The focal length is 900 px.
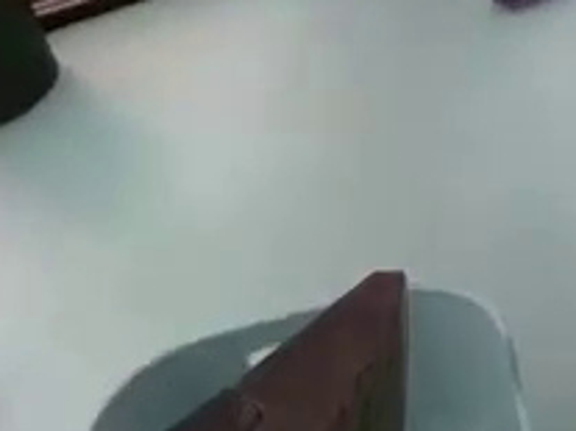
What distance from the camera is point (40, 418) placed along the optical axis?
17.77 inches

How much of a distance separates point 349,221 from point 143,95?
211mm

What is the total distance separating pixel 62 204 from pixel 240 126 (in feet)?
0.370

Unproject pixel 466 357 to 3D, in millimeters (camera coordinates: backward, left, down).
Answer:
(-316, -63, 50)

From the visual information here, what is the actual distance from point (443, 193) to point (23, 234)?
9.97 inches

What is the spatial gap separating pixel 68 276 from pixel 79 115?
146 millimetres

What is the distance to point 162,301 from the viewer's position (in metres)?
0.470

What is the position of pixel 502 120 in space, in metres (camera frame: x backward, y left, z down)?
(-0.456, -0.112, -0.049)

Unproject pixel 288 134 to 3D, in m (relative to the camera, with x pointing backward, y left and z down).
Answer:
(-0.519, -0.002, -0.046)

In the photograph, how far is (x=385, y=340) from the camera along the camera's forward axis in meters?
0.086

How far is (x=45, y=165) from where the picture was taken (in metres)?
0.595

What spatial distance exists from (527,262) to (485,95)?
11.9 centimetres

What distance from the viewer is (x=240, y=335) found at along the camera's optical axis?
342 mm

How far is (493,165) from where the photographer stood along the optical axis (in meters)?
0.438

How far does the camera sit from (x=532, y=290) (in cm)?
38.0

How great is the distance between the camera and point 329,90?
532 millimetres

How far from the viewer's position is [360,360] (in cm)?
8.0
